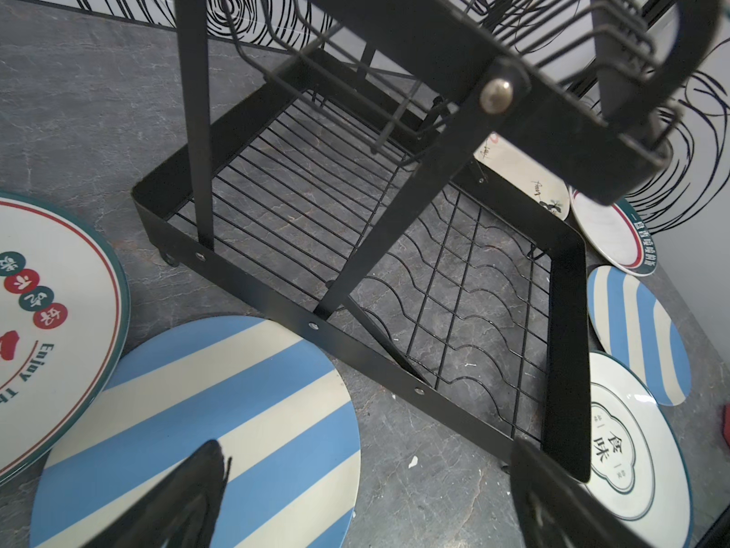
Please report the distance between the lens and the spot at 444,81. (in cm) 9.0
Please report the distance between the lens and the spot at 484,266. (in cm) 37.5
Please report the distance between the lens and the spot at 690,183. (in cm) 57.7
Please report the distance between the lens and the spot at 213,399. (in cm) 24.0
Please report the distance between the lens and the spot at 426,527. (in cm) 25.4
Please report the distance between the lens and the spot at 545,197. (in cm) 51.6
